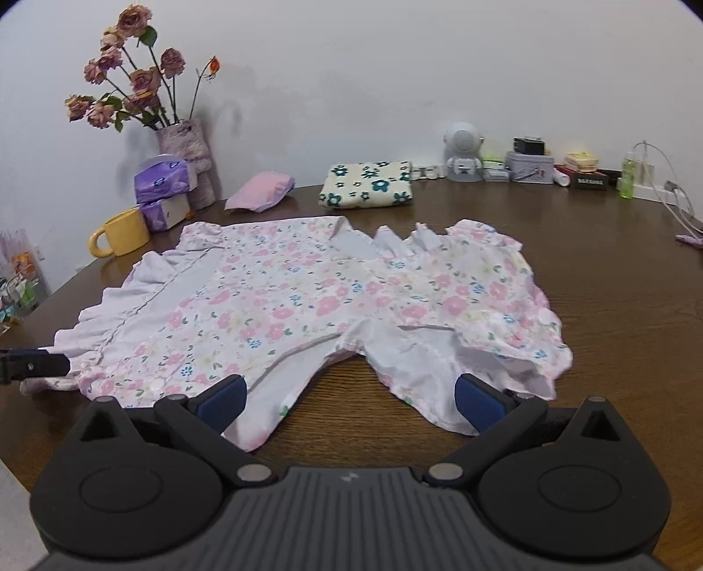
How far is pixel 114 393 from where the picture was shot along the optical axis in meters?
0.20

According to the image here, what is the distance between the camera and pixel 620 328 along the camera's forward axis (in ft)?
0.69

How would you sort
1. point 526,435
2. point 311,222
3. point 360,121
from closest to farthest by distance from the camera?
point 526,435
point 311,222
point 360,121

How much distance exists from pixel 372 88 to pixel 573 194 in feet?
1.65

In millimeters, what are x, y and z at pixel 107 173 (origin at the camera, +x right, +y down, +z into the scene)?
(-864, -434, 863)

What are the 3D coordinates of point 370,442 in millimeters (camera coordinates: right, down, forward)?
(11, 84, 175)

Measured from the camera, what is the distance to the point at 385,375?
0.20m

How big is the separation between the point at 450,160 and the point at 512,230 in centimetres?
34.3

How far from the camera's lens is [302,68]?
64.5cm

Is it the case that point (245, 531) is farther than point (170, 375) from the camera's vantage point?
No

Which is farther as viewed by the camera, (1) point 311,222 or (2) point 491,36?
(2) point 491,36

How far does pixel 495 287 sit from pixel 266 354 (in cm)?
20.8

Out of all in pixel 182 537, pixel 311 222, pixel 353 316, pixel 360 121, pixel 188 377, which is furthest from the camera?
pixel 360 121

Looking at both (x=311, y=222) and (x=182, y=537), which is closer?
(x=182, y=537)

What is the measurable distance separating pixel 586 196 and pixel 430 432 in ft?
2.06

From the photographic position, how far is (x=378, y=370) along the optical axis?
0.669ft

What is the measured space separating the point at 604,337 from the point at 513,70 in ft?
2.24

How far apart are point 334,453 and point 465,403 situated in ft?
0.29

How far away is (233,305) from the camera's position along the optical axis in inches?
11.97

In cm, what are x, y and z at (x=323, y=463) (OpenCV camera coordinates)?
(-1.6, 9.4, 16.6)

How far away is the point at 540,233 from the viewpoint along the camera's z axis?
389 mm

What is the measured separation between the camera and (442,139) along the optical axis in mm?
690

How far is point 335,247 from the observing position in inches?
16.03
